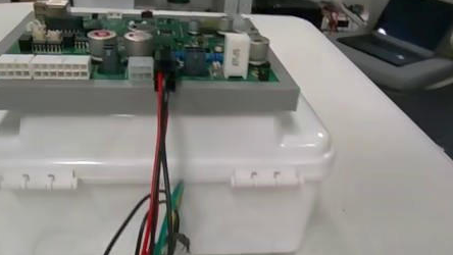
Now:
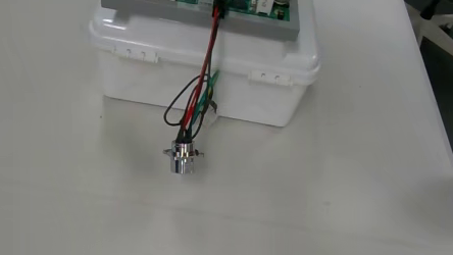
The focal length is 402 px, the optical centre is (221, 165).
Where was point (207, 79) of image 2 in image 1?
[165, 198]
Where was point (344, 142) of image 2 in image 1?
[388, 254]
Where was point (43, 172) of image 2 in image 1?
out of view
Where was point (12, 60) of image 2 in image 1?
out of view
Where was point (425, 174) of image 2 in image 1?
out of view
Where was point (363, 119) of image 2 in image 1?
[397, 216]
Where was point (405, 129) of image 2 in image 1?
out of view
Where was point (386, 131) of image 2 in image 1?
[433, 225]
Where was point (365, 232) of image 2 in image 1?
out of view
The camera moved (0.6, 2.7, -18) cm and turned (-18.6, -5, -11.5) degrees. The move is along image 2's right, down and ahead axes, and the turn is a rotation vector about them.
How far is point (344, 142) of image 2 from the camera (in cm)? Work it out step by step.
In image 1: (388, 254)
Lens distortion: small
Corrected for the turn = (388, 254) rotated by (18.6, 5, 11.5) degrees = (416, 159)
Shift in x = 416 - 344 = 72 px
Pixels from centre = 416 - 221 = 195 px
Depth = (focal length * move right - pixels from centre * move ahead) / shift = (402 * 0.6 - 195 * (-18)) / 72 = (241.2 - (-3510)) / 72 = 3751.2 / 72 = 52.1 cm
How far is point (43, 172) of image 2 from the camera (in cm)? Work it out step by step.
In image 1: out of view, so can't triangulate
Estimated depth ~ 42.1 cm
